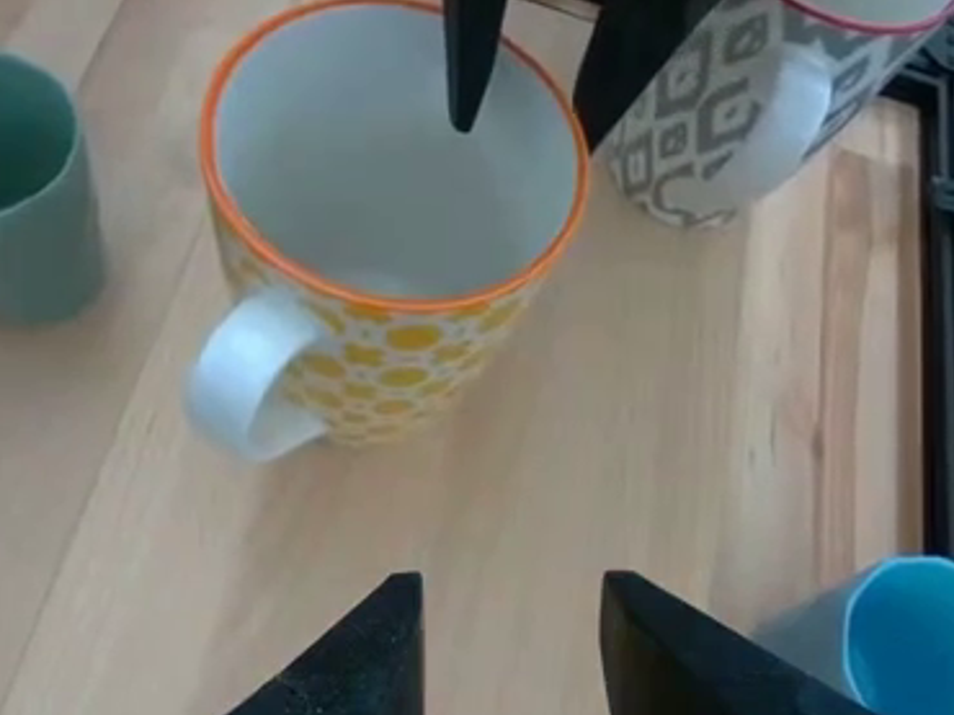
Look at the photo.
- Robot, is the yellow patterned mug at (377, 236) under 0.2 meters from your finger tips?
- Yes
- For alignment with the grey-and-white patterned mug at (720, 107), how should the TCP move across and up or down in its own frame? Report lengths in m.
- 0.077 meters to the right, 0.066 meters up
